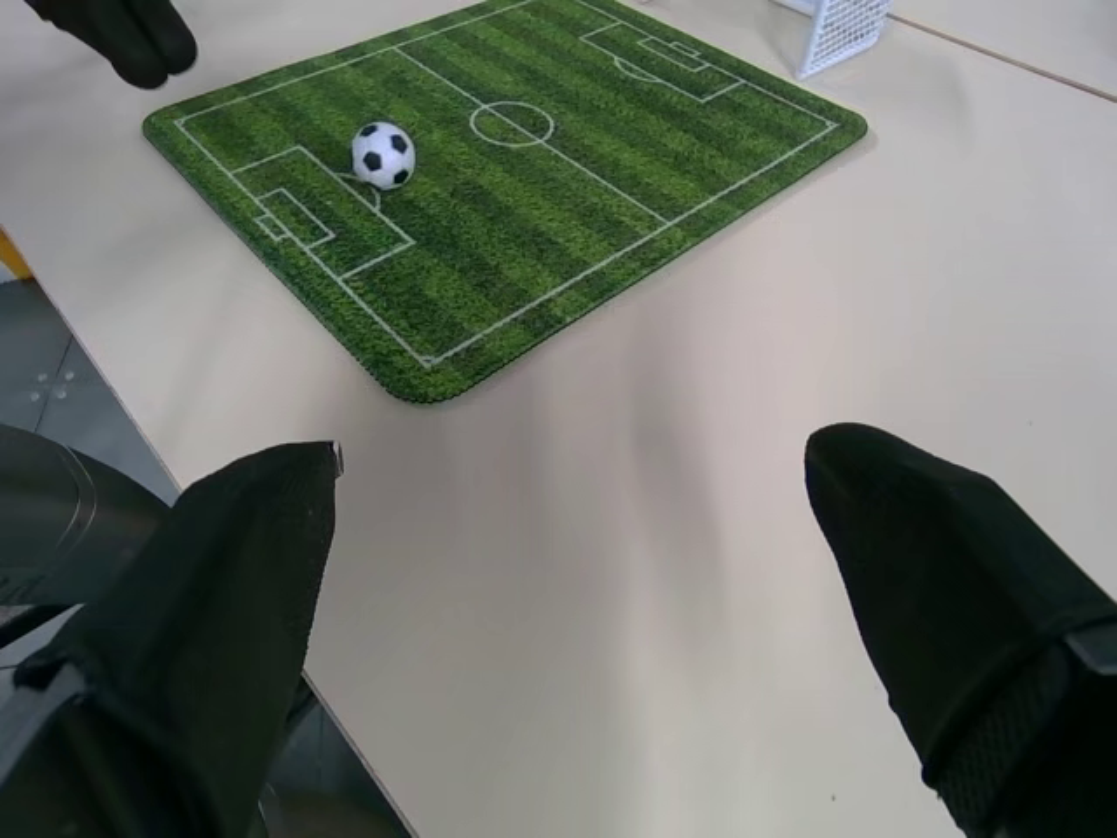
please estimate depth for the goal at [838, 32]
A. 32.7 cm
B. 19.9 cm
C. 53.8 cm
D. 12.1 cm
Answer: A
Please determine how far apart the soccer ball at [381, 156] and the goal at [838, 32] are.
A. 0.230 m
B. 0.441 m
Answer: A
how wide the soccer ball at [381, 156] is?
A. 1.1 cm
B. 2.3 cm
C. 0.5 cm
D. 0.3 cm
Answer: B
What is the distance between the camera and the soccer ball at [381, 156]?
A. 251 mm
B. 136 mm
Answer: A
